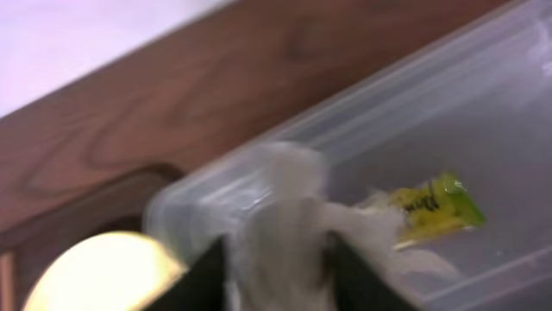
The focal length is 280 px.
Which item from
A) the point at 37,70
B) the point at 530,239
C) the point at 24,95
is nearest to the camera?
the point at 530,239

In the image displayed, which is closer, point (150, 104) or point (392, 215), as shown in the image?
point (392, 215)

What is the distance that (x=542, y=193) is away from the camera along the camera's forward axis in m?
0.193

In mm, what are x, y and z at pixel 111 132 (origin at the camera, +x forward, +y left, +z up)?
(297, 173, 23)

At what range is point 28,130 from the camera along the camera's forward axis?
0.328 meters

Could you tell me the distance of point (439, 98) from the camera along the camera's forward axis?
22.3cm

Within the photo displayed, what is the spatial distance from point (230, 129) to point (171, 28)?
0.134 meters

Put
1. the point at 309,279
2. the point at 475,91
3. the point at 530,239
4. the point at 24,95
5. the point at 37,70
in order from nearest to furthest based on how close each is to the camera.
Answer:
the point at 309,279
the point at 530,239
the point at 475,91
the point at 37,70
the point at 24,95

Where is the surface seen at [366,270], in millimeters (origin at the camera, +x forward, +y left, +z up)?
(66, -22, -28)

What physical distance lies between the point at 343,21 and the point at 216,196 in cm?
20.0

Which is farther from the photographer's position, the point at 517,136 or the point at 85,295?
the point at 85,295

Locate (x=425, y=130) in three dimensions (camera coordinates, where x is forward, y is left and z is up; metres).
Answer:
(0.221, -0.121, 0.019)

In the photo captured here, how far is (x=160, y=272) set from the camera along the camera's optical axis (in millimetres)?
242

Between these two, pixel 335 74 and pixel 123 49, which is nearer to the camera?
pixel 335 74

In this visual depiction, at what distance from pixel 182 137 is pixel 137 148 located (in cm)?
5.1

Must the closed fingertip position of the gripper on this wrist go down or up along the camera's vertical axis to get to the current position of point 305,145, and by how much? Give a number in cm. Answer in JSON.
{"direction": "up", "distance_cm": 4.2}

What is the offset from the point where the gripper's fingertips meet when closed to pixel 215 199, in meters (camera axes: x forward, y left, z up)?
(0.154, 0.052, -0.006)

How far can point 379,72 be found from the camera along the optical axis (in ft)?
0.792

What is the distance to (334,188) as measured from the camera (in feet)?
0.743

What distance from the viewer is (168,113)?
0.935 feet

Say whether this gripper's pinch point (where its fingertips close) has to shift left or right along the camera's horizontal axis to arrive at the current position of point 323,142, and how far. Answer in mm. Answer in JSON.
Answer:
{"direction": "right", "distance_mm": 43}

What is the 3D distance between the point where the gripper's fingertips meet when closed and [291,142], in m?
0.157

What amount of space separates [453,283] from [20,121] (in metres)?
0.472

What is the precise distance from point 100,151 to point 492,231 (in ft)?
1.170

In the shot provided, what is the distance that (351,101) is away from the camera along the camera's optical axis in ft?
0.792

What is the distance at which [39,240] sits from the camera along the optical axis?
28.6 centimetres

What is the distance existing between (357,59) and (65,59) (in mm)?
294
